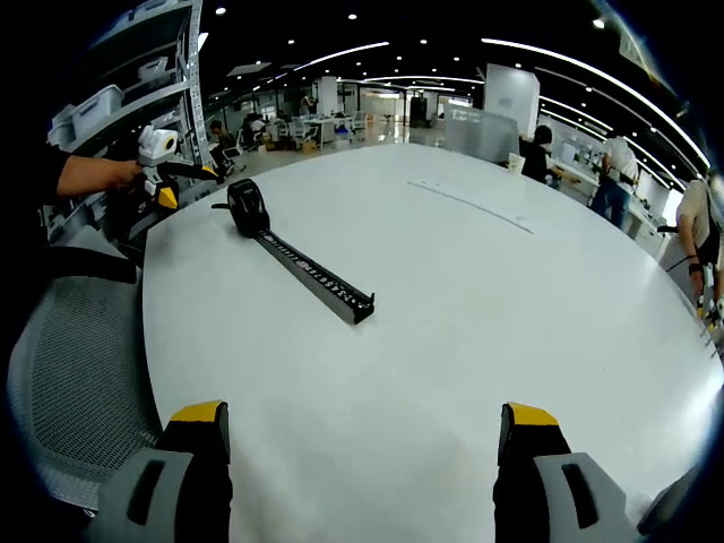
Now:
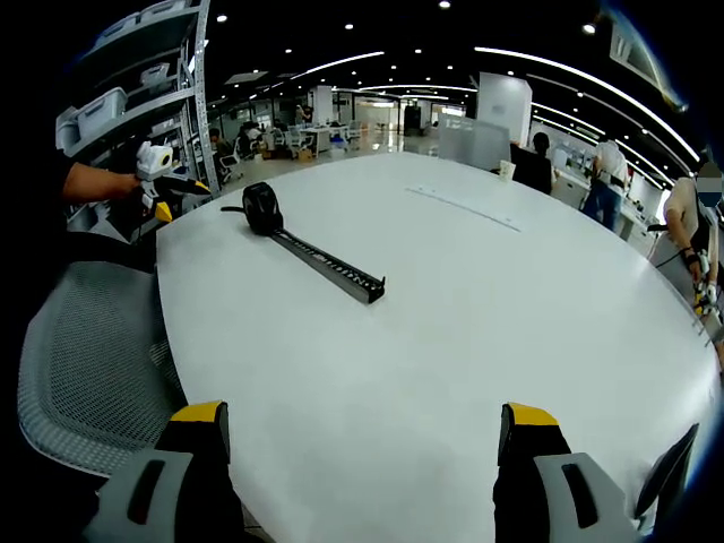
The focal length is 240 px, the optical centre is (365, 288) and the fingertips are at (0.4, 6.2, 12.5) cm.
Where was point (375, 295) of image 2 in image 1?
[362, 314]
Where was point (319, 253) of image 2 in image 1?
[303, 260]
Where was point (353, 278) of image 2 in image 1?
[338, 293]
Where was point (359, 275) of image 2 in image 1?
[345, 289]
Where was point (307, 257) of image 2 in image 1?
[290, 264]
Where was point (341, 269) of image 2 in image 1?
[325, 281]
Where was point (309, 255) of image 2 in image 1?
[293, 261]
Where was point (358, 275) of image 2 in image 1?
[344, 289]
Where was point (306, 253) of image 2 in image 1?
[289, 260]
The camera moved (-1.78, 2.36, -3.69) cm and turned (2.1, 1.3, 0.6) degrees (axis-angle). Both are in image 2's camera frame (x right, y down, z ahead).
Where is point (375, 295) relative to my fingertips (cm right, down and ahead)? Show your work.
In image 1: (362, 314)
Lens distortion: small
With the camera's turn undone = (362, 314) rotated by (-2.1, -1.3, -0.6) degrees = (357, 323)
Shift in y = 323 − 295 = 28 px
Pixels from centre = 323 − 288 = 35 px
Depth = (focal length × move down − pixels from centre × move ahead) / shift = (240 × 2.36 − 35 × (-3.69)) / 28 = (566.4 − (-129.15)) / 28 = 695.55 / 28 = 24.8 cm
Right of the camera = (x − centre x) × depth / focal length = (375 − 365) × 24.8 / 240 = 1.0 cm
Down from the camera = (y − centre y) × depth / focal length = (295 − 288) × 24.8 / 240 = 0.7 cm
From the fingertips = (right, down, depth) − fingertips = (1.0, 0.7, 24.8) − (0.4, 6.2, 12.5) = (0.6, -5.5, 12.3) cm
Between the fingers? no
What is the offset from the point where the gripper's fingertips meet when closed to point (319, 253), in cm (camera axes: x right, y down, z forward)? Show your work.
In image 1: (303, 260)
Lens distortion: small
With the camera's turn undone = (303, 260) rotated by (-2.1, -1.3, -0.6) degrees = (297, 269)
Shift in x = 297 − 319 = -22 px
Pixels from centre = 297 − 365 = -68 px
Depth = (focal length × move right − pixels from centre × move ahead) / shift = (240 × (-1.78) − (-68) × (-3.69)) / (-22) = (-427.2 − 250.92) / (-22) = -678.12 / (-22) = 30.8 cm
Right of the camera ≈ -6.1 cm
Down from the camera ≈ -4.5 cm
From the fingertips = (right, down, depth) − fingertips = (-6.1, -4.5, 30.8) − (0.4, 6.2, 12.5) = (-6.5, -10.7, 18.3) cm
Between the fingers? no
